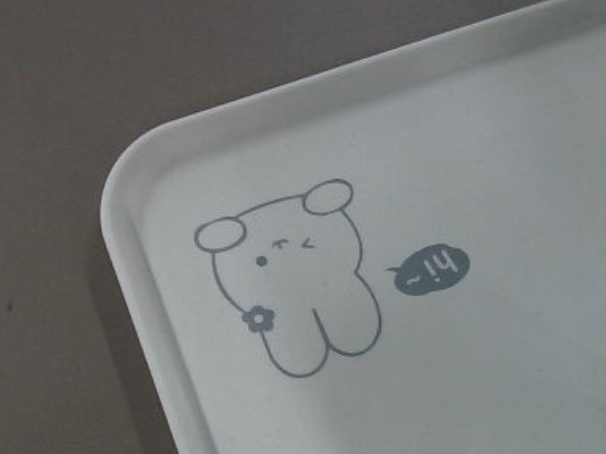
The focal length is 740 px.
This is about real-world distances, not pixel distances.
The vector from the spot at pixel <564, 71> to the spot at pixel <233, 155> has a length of 13.4cm.
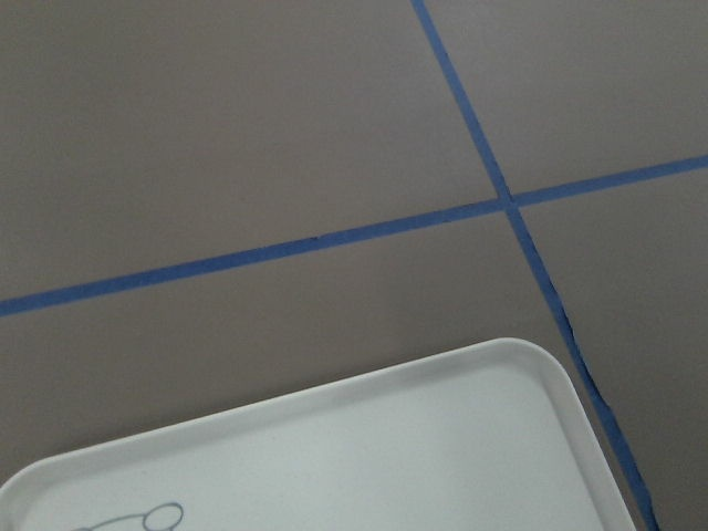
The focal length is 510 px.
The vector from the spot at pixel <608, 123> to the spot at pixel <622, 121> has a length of 1.2cm.
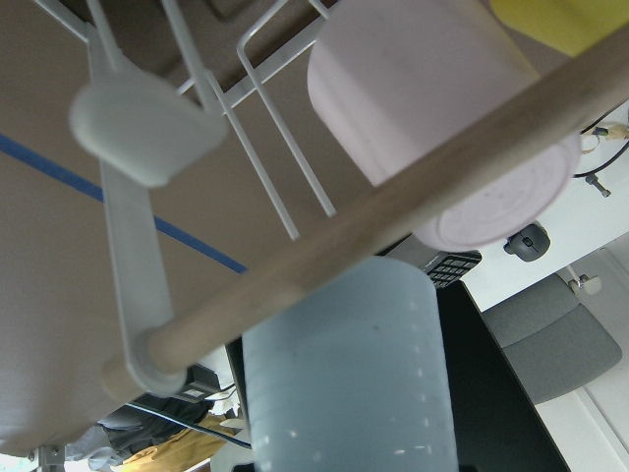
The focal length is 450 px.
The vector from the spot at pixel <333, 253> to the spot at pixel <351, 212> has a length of 1.0cm.
